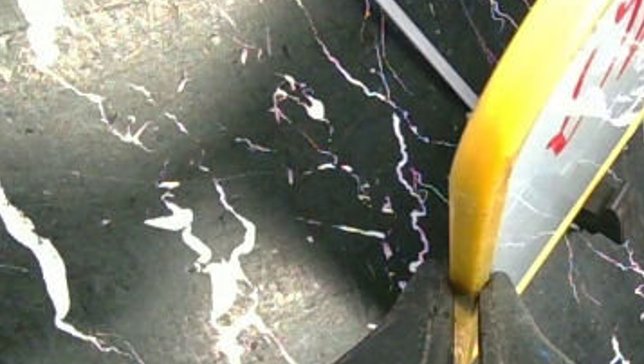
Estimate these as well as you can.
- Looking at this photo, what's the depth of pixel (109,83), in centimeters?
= 24.5
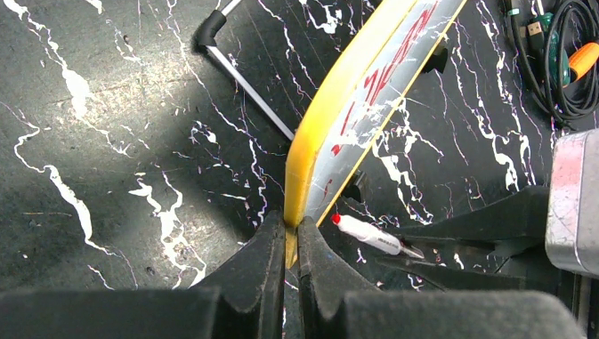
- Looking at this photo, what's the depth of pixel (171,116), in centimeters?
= 25.0
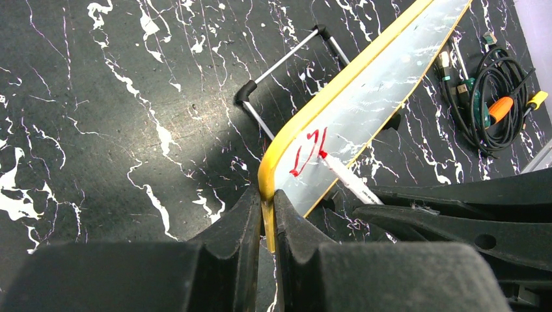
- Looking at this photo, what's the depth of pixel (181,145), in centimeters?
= 27.5
